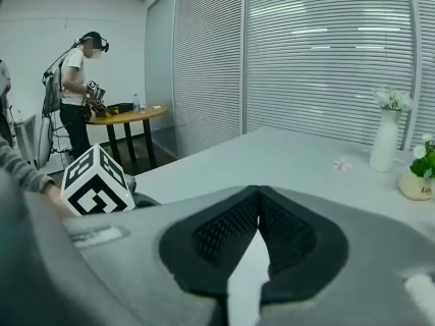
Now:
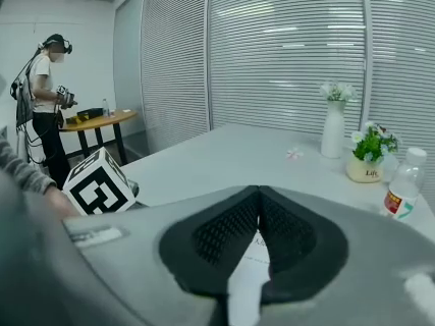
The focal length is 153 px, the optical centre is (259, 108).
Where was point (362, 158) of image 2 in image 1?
[421, 174]
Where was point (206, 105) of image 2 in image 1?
[240, 106]
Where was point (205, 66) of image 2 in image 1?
[240, 66]
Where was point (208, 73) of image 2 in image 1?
[243, 74]
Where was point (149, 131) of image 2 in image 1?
[178, 128]
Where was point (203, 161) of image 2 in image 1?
[243, 168]
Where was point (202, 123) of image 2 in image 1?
[234, 124]
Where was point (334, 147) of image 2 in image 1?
[385, 159]
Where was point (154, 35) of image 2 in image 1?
[186, 33]
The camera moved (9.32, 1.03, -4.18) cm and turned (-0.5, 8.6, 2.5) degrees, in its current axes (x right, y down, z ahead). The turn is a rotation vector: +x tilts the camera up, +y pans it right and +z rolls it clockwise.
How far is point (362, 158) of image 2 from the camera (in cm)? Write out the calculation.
Same point in image 1: (421, 174)
Lens distortion: too large to triangulate
Depth by eye ≈ 41.5 cm
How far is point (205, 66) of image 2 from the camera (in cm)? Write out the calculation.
Same point in image 1: (240, 66)
Lens distortion: small
Without the rotation = (240, 66) rotated by (0.5, -8.6, -2.5) degrees = (214, 65)
Disparity in x = 214 − 205 = 9 px, too small to triangulate
Depth by eye ≈ 116.1 cm
